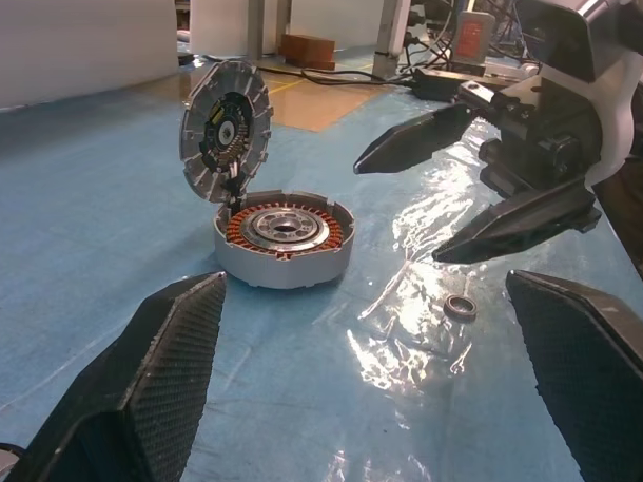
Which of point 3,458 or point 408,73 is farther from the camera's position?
point 408,73

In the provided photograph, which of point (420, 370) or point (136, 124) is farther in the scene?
point (136, 124)

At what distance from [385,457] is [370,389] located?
0.113 feet

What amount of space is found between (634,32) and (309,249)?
18.4cm

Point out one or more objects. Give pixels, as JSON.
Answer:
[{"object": "small dark metal ring", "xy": [461, 305]}]

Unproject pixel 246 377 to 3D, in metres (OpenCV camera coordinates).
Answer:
(-0.036, 0.066, 0.199)

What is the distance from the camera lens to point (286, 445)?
0.170 metres

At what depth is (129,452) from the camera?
2.34 inches

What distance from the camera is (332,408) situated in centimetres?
18.8

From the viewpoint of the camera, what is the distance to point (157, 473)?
6.5 centimetres

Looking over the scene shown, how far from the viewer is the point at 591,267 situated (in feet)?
1.077

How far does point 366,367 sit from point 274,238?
0.325ft

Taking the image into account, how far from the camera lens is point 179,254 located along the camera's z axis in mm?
285

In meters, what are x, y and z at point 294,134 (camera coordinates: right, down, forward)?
(-0.035, -0.141, 0.551)

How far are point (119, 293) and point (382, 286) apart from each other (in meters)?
0.164

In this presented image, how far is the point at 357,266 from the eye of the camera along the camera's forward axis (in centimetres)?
29.3

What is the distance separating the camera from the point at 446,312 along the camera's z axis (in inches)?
10.13

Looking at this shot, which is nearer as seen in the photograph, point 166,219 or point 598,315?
point 598,315
